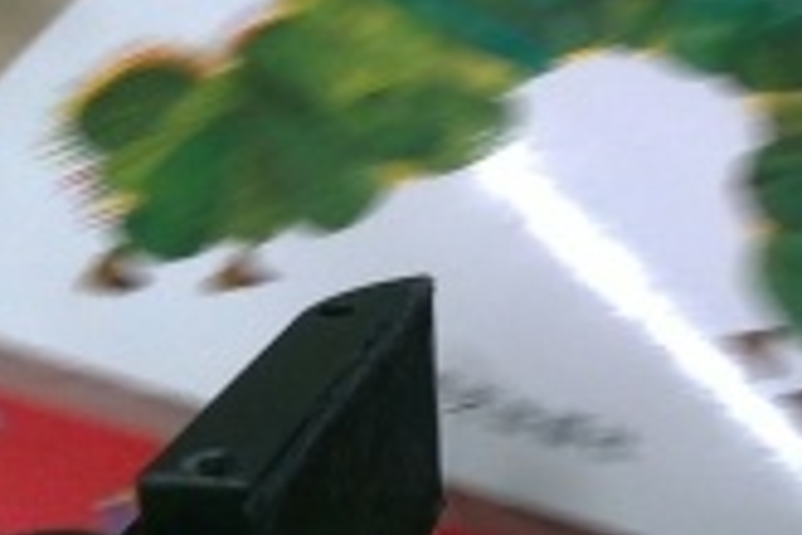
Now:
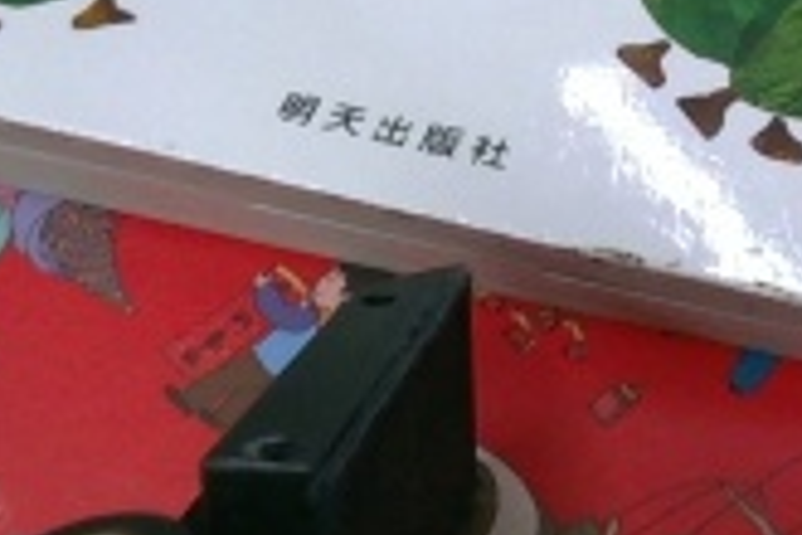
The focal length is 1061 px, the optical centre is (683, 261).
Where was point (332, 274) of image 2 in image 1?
hidden
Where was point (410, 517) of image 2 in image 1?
on the gripper
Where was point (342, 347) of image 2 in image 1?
on the gripper
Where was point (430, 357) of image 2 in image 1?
on the gripper
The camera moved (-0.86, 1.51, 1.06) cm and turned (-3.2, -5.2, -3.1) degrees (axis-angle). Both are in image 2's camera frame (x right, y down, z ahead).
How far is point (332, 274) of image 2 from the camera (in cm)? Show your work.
Match in image 1: hidden, so can't triangulate
Depth: about 11.1 cm
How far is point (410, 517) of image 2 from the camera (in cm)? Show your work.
Match in image 1: it moves with the camera, so can't triangulate
Depth: about 7.5 cm
